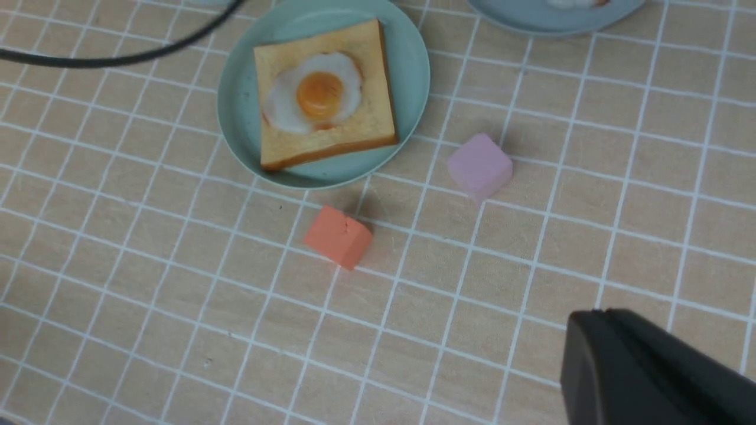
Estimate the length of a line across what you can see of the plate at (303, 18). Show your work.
Actual size: about 18.7 cm
Edges: (218, 94), (427, 94)
Apparent size = 427 - 218 = 209 px
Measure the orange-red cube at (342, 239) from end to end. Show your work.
Actual size: about 4.5 cm
Edges: (313, 222), (363, 252)
Apparent size = sqrt((363 - 313)^2 + (252 - 222)^2) = 58 px
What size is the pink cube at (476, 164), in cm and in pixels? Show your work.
Actual size: about 4.4 cm
Edges: (461, 147), (499, 188)
Apparent size = sqrt((499 - 461)^2 + (188 - 147)^2) = 56 px
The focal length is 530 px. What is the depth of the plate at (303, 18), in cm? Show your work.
Distance = focal length * actual size / apparent size = 530 * 18.7 / 209 = 47.4 cm
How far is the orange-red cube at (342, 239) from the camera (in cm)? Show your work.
Distance = focal length * actual size / apparent size = 530 * 4.5 / 58 = 41.1 cm
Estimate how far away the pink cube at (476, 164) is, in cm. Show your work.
Distance = focal length * actual size / apparent size = 530 * 4.4 / 56 = 41.6 cm
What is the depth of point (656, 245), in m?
0.39
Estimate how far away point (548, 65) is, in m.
0.44
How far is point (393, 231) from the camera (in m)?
0.43
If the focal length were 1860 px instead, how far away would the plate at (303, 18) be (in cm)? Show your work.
Distance = focal length * actual size / apparent size = 1860 * 18.7 / 209 = 166.4 cm
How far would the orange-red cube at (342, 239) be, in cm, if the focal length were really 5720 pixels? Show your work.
Distance = focal length * actual size / apparent size = 5720 * 4.5 / 58 = 443.8 cm
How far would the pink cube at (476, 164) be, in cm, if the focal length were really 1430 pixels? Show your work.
Distance = focal length * actual size / apparent size = 1430 * 4.4 / 56 = 112.4 cm
